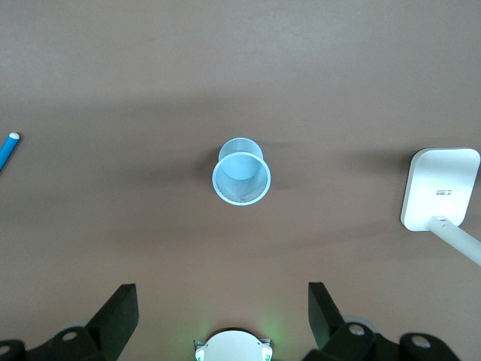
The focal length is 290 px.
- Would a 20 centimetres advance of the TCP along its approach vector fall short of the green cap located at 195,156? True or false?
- This image doesn't seem to have a green cap in it.
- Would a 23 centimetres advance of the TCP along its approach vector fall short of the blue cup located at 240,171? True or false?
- true
